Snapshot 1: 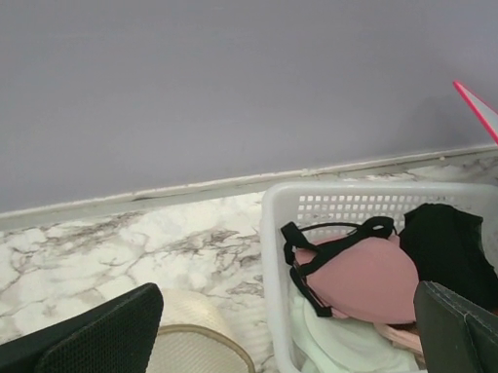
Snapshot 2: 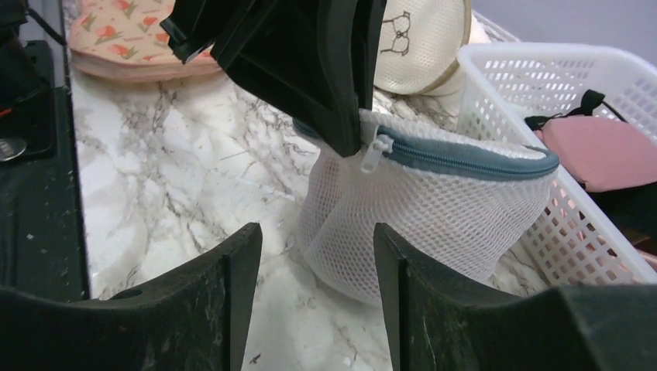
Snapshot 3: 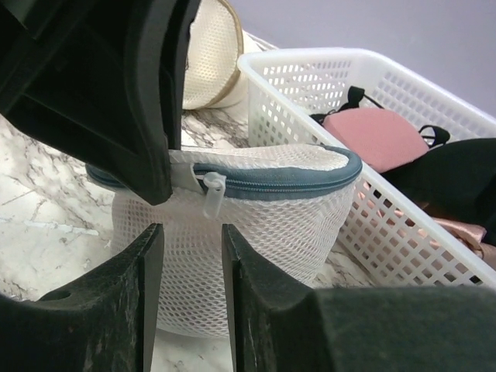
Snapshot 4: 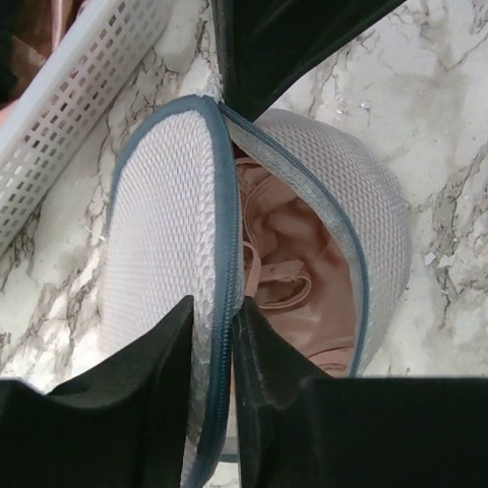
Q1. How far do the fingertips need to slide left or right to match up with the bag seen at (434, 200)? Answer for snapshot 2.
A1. 0.058 m right

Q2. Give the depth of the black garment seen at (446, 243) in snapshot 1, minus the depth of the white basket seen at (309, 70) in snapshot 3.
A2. 0.078 m

